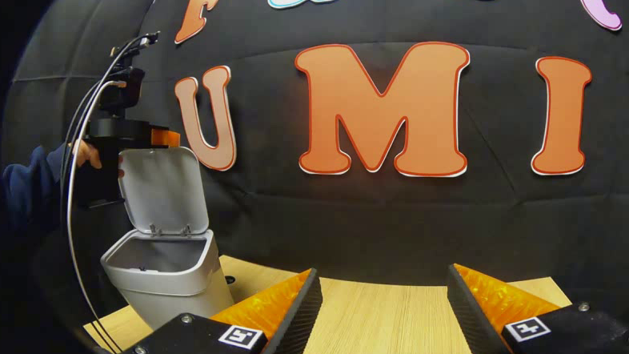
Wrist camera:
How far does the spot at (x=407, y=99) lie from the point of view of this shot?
around 0.444 m
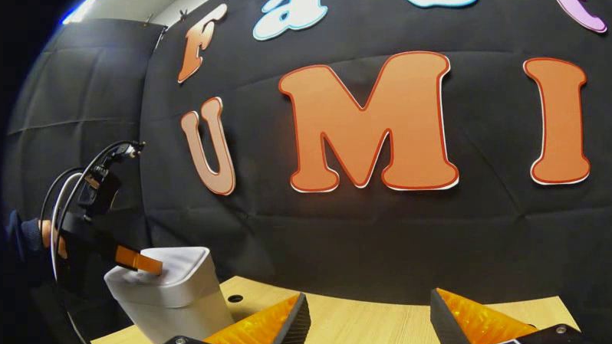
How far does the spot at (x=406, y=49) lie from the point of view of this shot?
around 0.400 m
